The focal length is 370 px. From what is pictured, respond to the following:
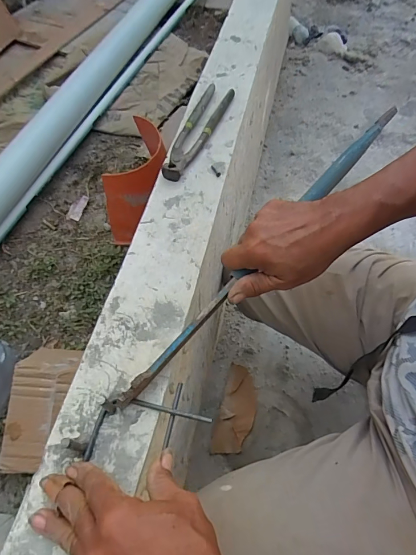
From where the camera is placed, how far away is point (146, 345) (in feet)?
1.316

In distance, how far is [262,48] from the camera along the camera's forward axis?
724 mm

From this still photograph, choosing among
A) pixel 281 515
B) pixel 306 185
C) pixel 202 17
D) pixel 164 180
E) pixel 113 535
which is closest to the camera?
pixel 113 535

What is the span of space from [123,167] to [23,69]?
1.735ft

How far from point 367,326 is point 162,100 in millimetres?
853

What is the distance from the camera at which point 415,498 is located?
0.377 meters

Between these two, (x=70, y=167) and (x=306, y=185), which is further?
(x=306, y=185)

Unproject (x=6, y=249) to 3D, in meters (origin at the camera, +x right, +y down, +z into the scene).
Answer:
(-0.462, -0.063, 0.838)

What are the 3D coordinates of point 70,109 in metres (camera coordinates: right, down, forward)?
(-0.399, -0.490, 1.063)

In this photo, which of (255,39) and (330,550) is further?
(255,39)

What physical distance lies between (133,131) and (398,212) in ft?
2.719

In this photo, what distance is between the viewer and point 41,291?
789 mm

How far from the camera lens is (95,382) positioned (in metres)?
0.379

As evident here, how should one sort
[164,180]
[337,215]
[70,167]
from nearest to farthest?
[337,215], [164,180], [70,167]

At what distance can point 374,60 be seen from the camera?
1436mm

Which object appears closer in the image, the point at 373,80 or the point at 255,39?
the point at 255,39

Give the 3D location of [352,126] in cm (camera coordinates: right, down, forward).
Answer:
(48.4, -50.5, 122.4)

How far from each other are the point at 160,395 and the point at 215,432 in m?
0.367

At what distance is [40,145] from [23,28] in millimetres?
602

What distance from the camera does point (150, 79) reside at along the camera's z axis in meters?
1.086

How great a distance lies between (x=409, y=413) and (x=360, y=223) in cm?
21.0

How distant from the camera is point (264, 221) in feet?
1.270

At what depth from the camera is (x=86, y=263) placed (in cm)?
82.2
